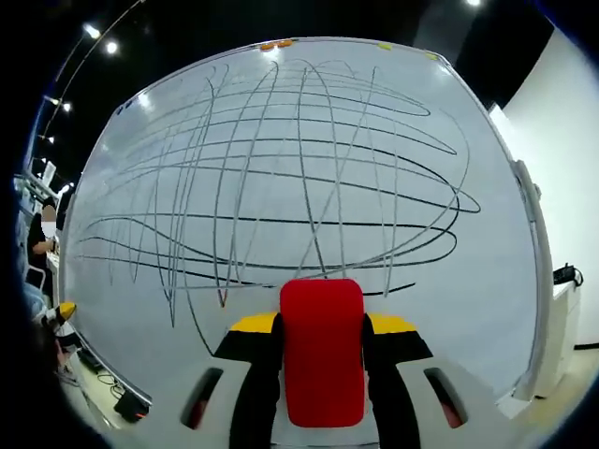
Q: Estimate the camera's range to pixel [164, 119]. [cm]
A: 20.9 centimeters
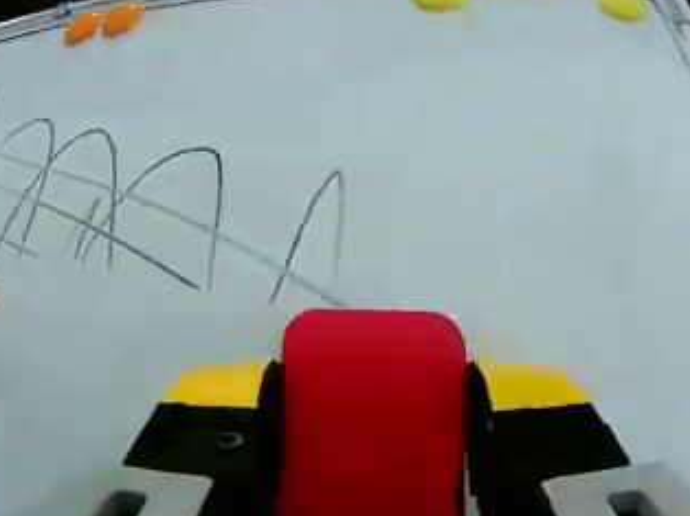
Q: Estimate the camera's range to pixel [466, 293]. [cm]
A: 14.5 centimeters
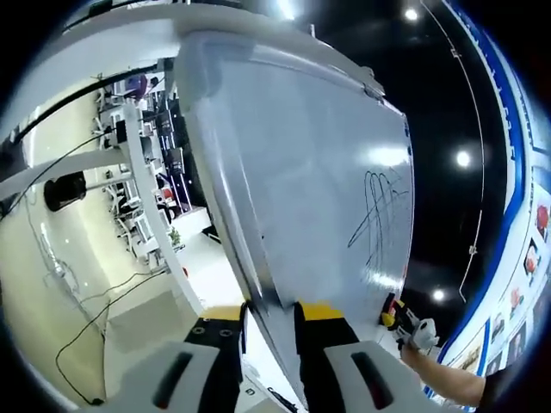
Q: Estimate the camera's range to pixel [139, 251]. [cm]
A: 227.3 centimeters
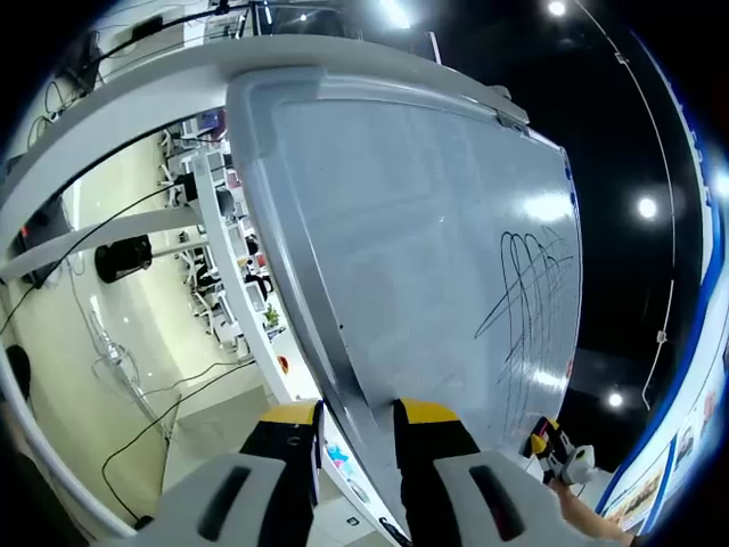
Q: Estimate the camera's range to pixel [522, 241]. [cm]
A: 17.9 centimeters
